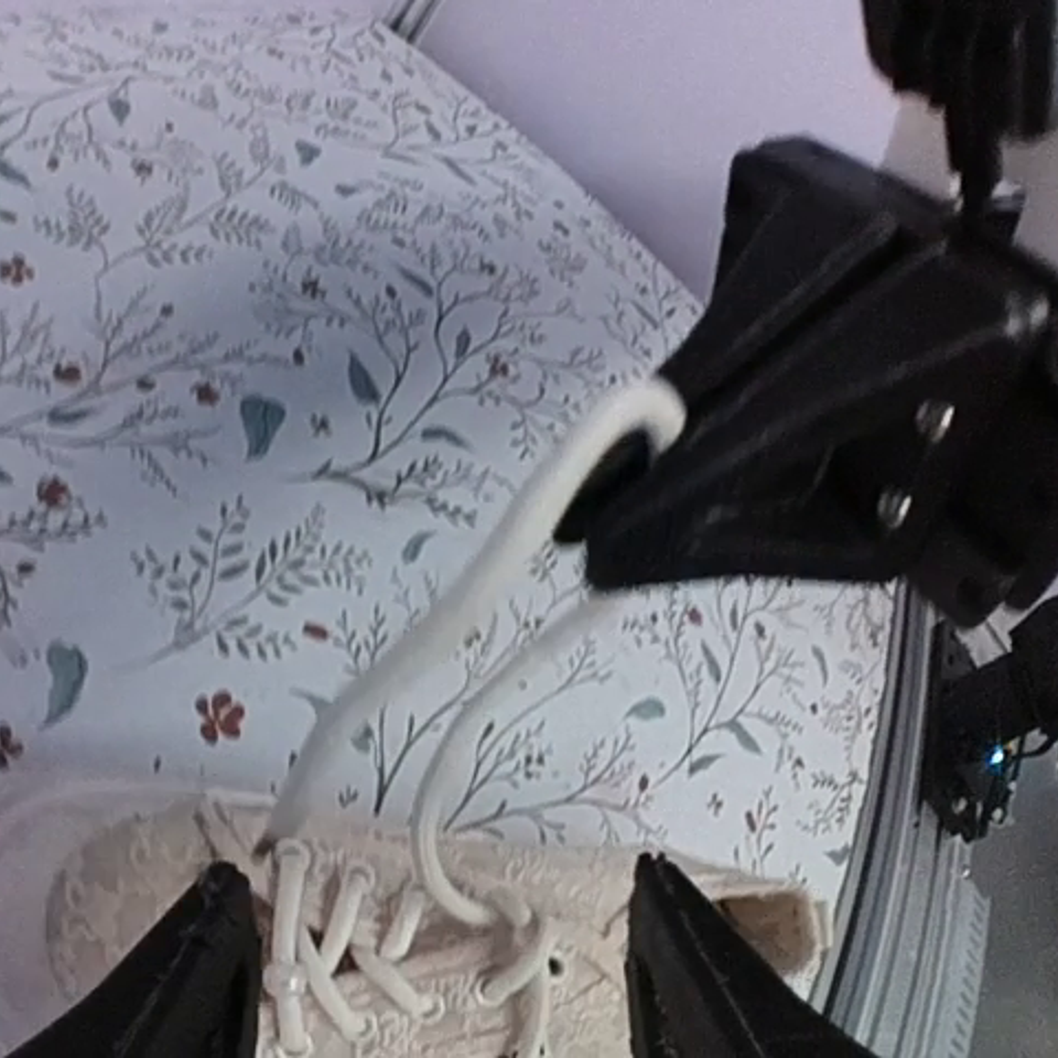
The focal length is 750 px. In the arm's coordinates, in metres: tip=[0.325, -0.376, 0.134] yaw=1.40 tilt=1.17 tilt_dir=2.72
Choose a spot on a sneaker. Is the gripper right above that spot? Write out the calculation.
Sneaker: pixel (42, 880)
Where the gripper would land: (275, 935)
Offset right in the picture: about -0.051 m
Offset up in the picture: about 0.004 m
Picture right, in the arm's axes = (cos(yaw), sin(yaw)) = (cos(1.40), sin(1.40)) = (0.170, 0.985)
Picture up, in the arm's axes = (-sin(yaw), cos(yaw)) = (-0.985, 0.170)
Move = offset right * picture right + offset up * picture up = -0.051 * (0.170, 0.985) + 0.004 * (-0.985, 0.170) = (-0.013, -0.050) m
Goal = tip + move = (0.325, -0.376) + (-0.013, -0.050) = (0.312, -0.426) m
Distance to move = sqrt((-0.013)^2 + (-0.050)^2) = 0.052 m
Lined up (within 0.02 m)? 0.052 >= 0.02, so no
